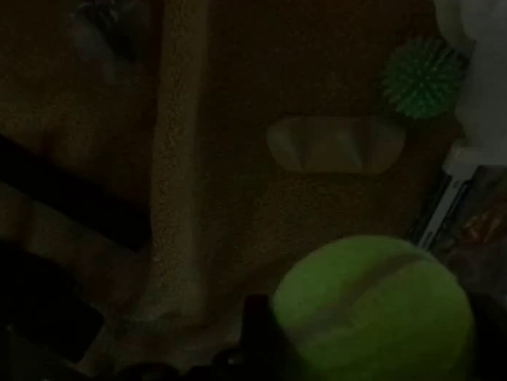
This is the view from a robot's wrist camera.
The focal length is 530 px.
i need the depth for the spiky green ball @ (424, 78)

About 254 mm from the camera.

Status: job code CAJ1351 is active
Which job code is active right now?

The active job code is CAJ1351.

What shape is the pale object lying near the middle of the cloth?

Oblong with rounded ends

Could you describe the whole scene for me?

The scene is very dark, with a brownish, textured cloth that has a raised fold running down it. A yellow-green ball with a curved seam sits at the bottom, and a spiky green ball is near the upper right beside something whitish. Dark shapes fill the left side, and a pale oblong object lies near the middle.

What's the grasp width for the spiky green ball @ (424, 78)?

Around 40 mm, I'd say.

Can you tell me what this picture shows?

It is a dim view of assorted items on a brownish cloth-like surface, including a tennis ball, a spiky green ball and a pale, rounded oblong object.

